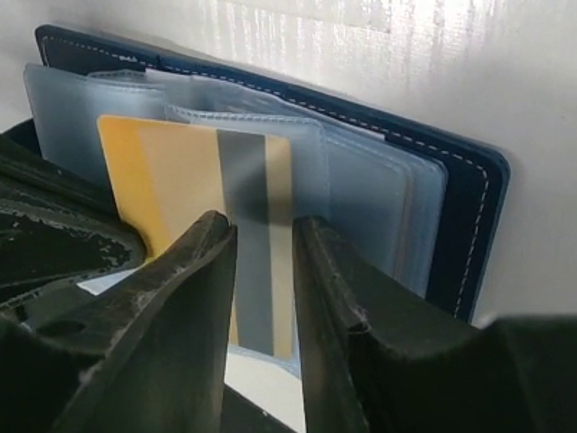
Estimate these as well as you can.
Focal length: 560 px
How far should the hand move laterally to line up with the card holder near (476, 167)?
1.8 inches right

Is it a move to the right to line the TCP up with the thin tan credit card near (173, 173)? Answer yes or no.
No

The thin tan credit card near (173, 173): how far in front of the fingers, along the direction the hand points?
0.6 inches

